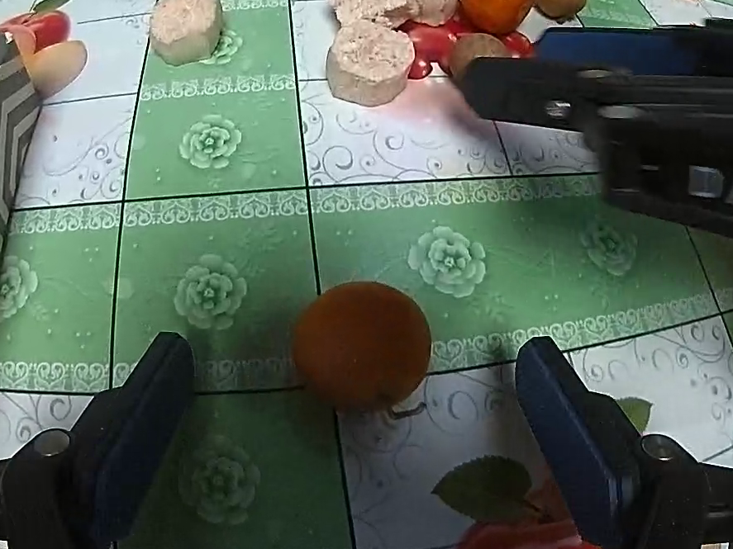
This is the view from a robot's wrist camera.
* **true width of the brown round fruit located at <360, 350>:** 1.2 inches
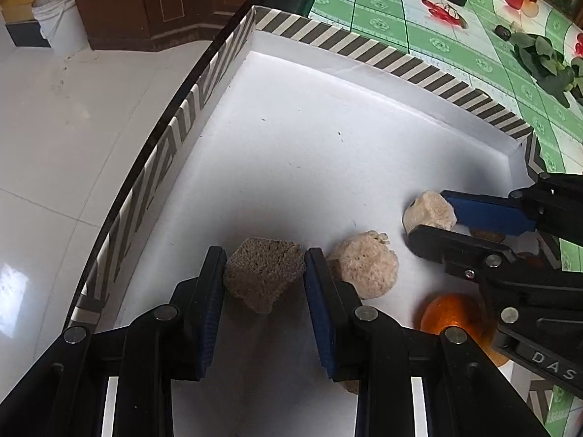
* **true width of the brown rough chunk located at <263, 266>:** 1.2 inches
